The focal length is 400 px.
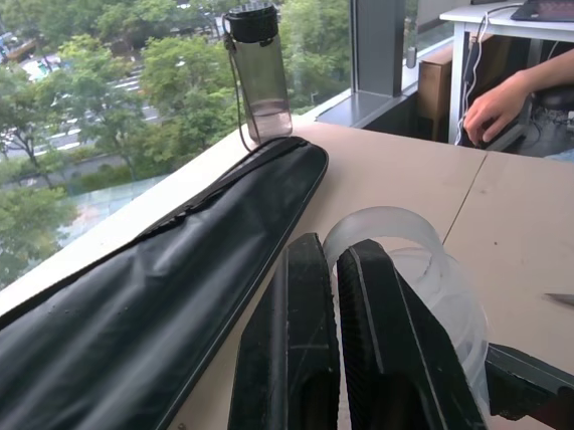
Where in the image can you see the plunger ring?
(387, 237)

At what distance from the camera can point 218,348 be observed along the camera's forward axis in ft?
1.018

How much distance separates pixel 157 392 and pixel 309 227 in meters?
0.215

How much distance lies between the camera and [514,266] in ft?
1.175

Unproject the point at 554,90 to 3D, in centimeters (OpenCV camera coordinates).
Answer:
(54.6, -25.4, 80.7)

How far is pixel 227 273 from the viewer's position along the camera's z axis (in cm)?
35.3

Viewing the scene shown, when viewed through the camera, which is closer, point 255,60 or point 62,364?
point 62,364

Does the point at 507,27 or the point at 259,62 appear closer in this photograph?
the point at 259,62

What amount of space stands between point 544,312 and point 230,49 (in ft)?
1.540

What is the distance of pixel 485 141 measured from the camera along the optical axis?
2.630 feet

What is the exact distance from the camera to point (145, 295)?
1.091ft

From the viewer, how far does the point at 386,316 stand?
0.066 m

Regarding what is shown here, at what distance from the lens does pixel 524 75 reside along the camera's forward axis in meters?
0.798

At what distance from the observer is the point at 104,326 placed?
313 millimetres

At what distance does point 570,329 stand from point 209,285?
289 mm

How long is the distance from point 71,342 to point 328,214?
266 millimetres

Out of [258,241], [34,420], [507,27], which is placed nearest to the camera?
[34,420]

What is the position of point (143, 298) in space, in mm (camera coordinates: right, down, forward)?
(-118, 70, 330)
